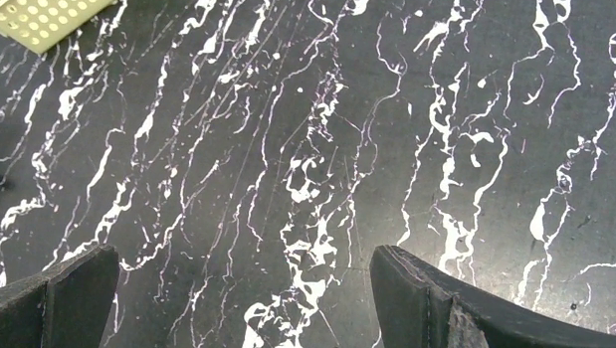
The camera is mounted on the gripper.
Prompt: Checking: how far is the surface at 331,265 from my camera right now?
Response: 35.0 centimeters.

Prompt: The surface at 63,165 vs the surface at 573,39: is the first one farther from the camera? Write 1 for yes and 0 for no.
Response: 1

Prompt: camera-to-surface at 152,216 minus camera-to-surface at 579,263?
Response: 9.8 centimeters.

Prompt: distance between the surface at 313,151 and the surface at 331,265?
Response: 10.3 centimeters.

Prompt: Estimate the camera's range to the surface at 315,305.
Response: 34.3 centimeters.

